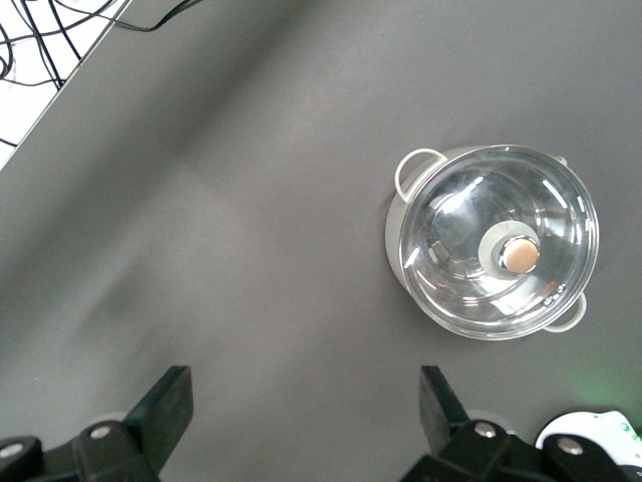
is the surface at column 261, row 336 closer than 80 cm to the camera Yes.
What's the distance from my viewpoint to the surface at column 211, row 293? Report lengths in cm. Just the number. 62.3
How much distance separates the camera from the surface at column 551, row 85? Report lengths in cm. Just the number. 56.0
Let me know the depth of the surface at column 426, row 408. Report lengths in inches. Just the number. 5.5
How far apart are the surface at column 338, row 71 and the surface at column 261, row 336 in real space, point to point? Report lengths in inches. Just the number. 16.8
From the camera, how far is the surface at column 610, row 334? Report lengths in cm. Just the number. 62.3
